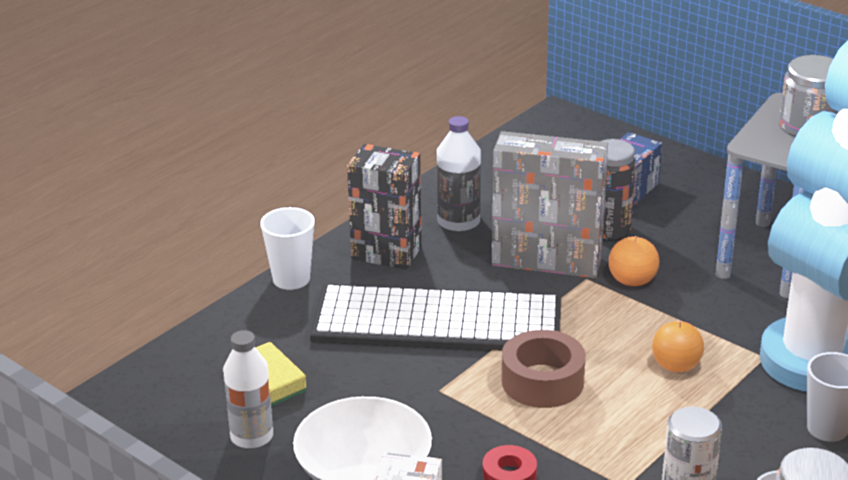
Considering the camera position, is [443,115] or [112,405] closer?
[112,405]

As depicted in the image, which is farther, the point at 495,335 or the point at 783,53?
the point at 783,53

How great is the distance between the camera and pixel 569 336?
7.253ft

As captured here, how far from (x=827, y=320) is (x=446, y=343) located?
529mm

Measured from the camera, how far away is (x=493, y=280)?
241.5 cm

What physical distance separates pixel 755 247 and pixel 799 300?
13.51 inches

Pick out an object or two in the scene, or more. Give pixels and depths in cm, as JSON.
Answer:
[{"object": "cup", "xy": [828, 396], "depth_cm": 204.5}, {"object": "keyboard", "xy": [430, 316], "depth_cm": 230.7}]

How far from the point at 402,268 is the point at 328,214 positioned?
54.06 inches

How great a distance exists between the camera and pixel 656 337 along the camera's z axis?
2202mm

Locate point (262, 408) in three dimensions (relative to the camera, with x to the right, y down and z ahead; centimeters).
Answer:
(-21.1, 22.0, 207.1)

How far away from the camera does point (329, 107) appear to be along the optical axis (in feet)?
13.932

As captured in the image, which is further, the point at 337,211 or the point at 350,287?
the point at 337,211

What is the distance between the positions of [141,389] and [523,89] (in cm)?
230.0

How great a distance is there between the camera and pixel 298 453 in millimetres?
2011

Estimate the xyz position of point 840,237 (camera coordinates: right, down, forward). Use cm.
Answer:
(54.1, -0.3, 205.9)

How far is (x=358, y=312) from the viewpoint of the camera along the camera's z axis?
231.8cm

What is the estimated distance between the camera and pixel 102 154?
405.2cm

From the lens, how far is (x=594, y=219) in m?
2.359
